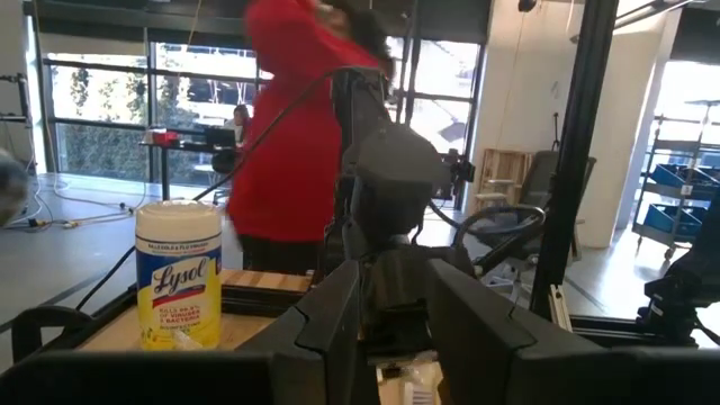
- Looking down the gripper's axis, how far ahead of the tips is the white lid?
- 32.8 centimeters
- Compared with the jaws, is the white lid on the left or the right?
- left
